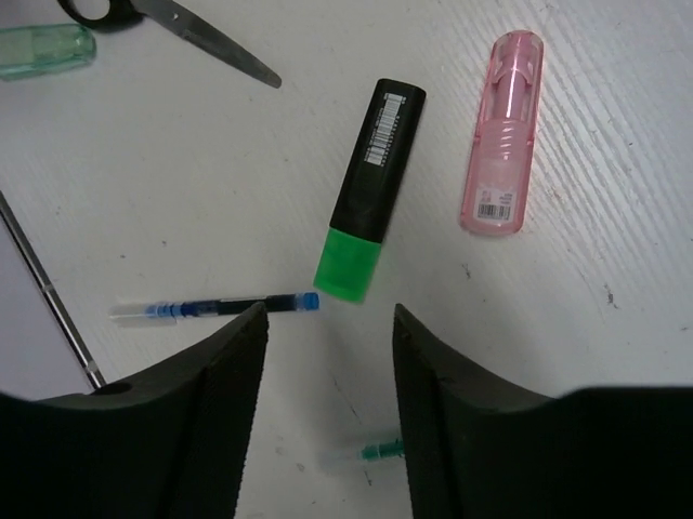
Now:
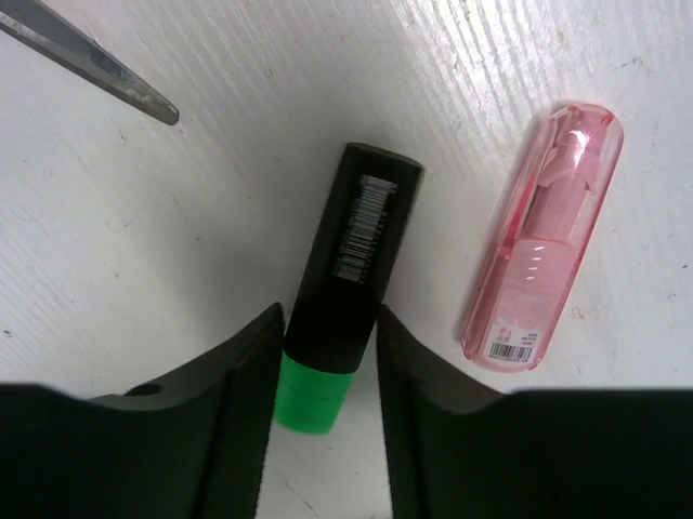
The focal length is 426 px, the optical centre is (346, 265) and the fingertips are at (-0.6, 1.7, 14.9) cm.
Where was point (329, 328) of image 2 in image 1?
[363, 200]
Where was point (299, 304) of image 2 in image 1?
[342, 190]
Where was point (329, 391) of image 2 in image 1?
[361, 256]
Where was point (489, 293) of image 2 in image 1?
[474, 171]
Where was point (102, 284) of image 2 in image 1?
[225, 200]
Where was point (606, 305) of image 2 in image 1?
[575, 184]
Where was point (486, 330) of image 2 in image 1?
[473, 196]
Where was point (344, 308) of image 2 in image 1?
[373, 185]
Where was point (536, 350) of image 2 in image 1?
[514, 211]
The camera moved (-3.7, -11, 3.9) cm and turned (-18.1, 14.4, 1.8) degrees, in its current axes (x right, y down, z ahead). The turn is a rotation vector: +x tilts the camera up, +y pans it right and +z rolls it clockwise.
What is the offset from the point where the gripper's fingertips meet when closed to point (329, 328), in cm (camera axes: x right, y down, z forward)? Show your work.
Same point in image 1: (363, 200)
Lens distortion: small
Without the rotation = (363, 200) rotated by (18.1, -14.4, -1.8) degrees = (245, 47)
Disparity in y = 47 - 328 = -281 px
Pixels from centre = 47 - 265 = -218 px
Depth = (focal length * move down - pixels from centre * move ahead) / disparity = (426 * (-11) - (-218) * 3.9) / (-281) = (-4686 - (-850.2)) / (-281) = -3835.8 / (-281) = 13.7 cm
Right of the camera = (x - centre x) * depth / focal length = (329 - 346) * 13.7 / 426 = -0.5 cm
Down from the camera = (y - centre y) * depth / focal length = (328 - 265) * 13.7 / 426 = 2.0 cm
Offset = (right, down, depth) - fingertips = (-0.5, 2.0, 13.7) - (-0.6, 1.7, 14.9) = (0.1, 0.3, -1.2) cm
Between the fingers? yes
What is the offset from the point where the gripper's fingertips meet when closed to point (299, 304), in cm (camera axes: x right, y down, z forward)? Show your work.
Same point in image 1: (342, 190)
Lens distortion: small
Without the rotation = (342, 190) rotated by (18.1, -14.4, -1.8) degrees = (219, 33)
Disparity in y = 33 - 304 = -271 px
Pixels from centre = 33 - 265 = -232 px
Depth = (focal length * move down - pixels from centre * move ahead) / disparity = (426 * (-11) - (-232) * 3.9) / (-271) = (-4686 - (-904.8)) / (-271) = -3781.2 / (-271) = 14.0 cm
Right of the camera = (x - centre x) * depth / focal length = (299 - 346) * 14.0 / 426 = -1.5 cm
Down from the camera = (y - centre y) * depth / focal length = (304 - 265) * 14.0 / 426 = 1.3 cm
Offset = (right, down, depth) - fingertips = (-1.5, 1.3, 14.0) - (-0.6, 1.7, 14.9) = (-0.9, -0.4, -0.9) cm
Between the fingers? maybe
